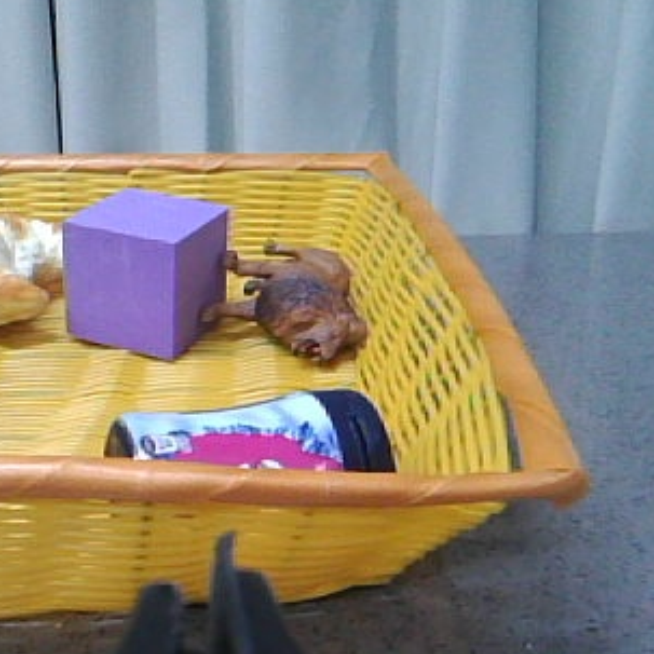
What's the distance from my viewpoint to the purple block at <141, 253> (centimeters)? 47.8cm
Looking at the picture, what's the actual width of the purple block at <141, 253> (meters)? 0.082m
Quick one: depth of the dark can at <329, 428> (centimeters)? 31.0cm
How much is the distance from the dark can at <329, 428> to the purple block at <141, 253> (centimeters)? 19.2cm
